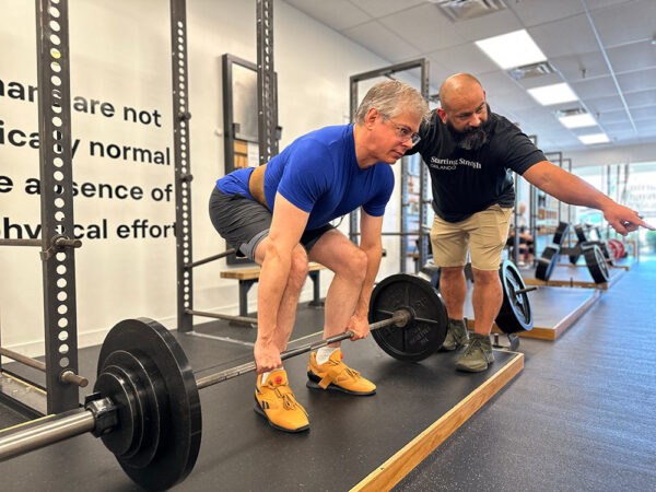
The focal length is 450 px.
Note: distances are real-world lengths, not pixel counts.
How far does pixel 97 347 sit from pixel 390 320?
1.62m

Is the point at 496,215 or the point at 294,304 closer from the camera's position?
the point at 294,304

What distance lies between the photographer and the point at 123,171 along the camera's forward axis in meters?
2.56

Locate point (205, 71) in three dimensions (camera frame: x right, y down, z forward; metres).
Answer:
(-0.84, -1.19, 3.06)

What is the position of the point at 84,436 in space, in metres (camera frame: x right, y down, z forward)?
(-0.72, 0.57, 1.33)

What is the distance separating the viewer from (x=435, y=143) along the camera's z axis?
70.9 inches

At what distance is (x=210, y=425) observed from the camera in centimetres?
136

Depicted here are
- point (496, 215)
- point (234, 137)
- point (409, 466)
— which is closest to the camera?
point (409, 466)

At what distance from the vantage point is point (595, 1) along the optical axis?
12.3 ft

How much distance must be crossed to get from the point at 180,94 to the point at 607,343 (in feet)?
9.20

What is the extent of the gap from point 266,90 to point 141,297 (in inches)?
56.3

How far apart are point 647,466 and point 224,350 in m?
1.76

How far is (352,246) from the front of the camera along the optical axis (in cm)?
151

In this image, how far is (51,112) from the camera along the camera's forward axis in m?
1.39

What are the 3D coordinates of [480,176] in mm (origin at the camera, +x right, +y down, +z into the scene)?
(610, -278, 1786)

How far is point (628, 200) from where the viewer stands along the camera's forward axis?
10266 millimetres

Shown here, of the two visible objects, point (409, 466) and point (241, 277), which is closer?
point (409, 466)

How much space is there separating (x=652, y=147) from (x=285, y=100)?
977 centimetres

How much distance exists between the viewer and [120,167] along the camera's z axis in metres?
2.55

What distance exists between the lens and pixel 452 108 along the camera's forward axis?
168cm

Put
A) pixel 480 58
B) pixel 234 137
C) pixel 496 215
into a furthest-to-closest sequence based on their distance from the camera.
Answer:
pixel 480 58, pixel 234 137, pixel 496 215

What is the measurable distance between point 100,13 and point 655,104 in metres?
7.76

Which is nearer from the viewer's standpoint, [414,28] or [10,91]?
[10,91]
